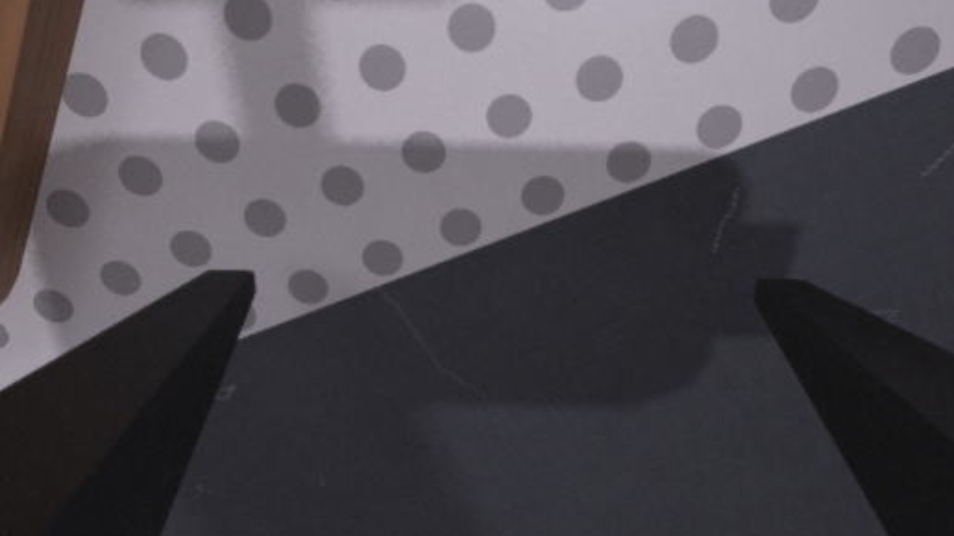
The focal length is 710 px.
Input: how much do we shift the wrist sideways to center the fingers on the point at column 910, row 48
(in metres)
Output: right: 0.066
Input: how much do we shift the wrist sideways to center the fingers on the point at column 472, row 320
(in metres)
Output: left: 0.005
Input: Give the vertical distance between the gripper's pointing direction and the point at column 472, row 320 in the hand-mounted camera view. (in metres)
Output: down: 0.017
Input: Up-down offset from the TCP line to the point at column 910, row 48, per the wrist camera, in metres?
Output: up: 0.037
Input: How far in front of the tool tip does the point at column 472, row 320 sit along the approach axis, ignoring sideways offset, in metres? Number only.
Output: 0.016
